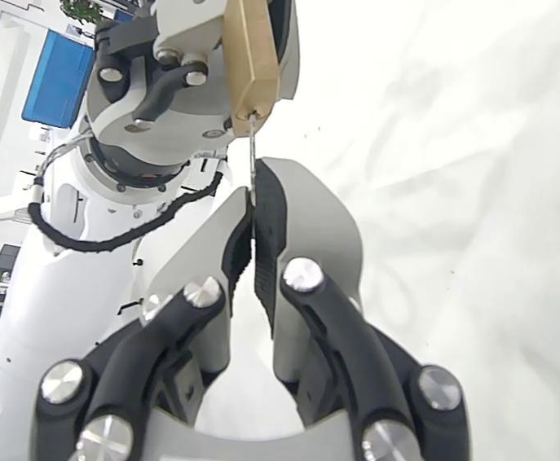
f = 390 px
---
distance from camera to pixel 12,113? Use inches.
Approximately 206.8 inches.
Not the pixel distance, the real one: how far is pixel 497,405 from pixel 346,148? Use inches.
Approximately 8.9 inches.
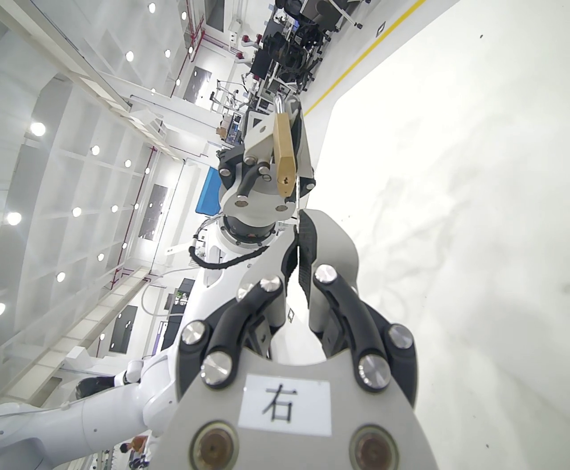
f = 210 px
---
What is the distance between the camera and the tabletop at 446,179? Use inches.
Approximately 9.7 inches.
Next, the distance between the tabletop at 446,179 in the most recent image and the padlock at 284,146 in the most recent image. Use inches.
Approximately 8.5 inches.
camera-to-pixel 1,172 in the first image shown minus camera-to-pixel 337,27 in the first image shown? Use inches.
Approximately 194.7 inches.
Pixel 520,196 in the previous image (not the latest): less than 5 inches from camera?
Nope.
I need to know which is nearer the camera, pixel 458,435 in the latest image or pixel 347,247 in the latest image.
Pixel 347,247 in the latest image.
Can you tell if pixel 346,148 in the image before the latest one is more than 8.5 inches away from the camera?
Yep.
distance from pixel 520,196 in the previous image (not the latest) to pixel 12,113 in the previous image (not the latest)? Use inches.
Approximately 265.9 inches.
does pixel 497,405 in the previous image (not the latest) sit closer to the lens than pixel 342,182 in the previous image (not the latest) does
Yep.
